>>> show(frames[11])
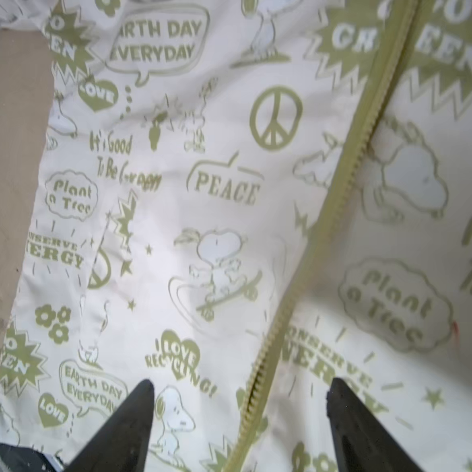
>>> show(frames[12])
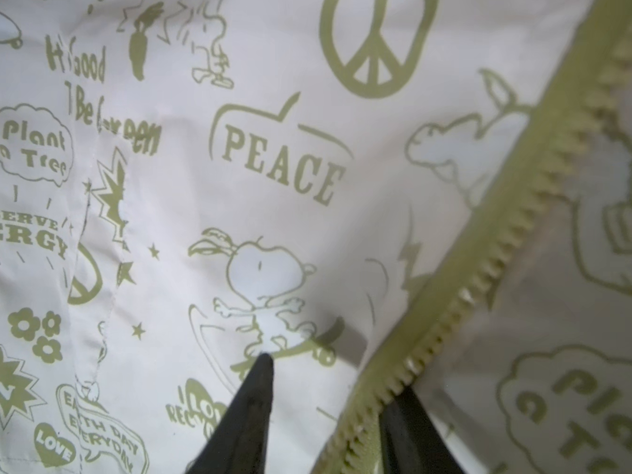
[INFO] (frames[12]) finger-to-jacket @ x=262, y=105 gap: 7.7cm
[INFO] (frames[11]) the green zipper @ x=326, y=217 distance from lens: 14.3cm
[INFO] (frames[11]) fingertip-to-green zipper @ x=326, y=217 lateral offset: 4.5cm right
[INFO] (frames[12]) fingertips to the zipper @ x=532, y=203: 7.1cm
